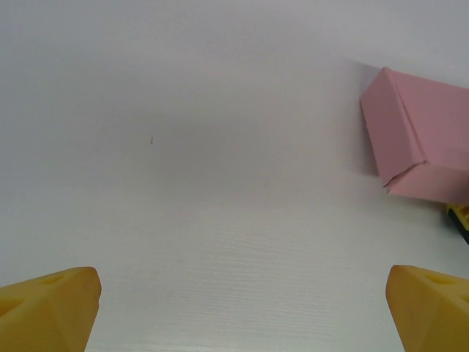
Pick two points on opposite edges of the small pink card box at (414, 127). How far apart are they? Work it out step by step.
Actual span ≈ 10.2 cm
Endpoints: (414, 76), (414, 198)
Span in pixels = 198 − 76 = 122 px
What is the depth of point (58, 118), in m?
0.220
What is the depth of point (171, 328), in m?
0.207
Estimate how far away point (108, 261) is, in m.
0.207
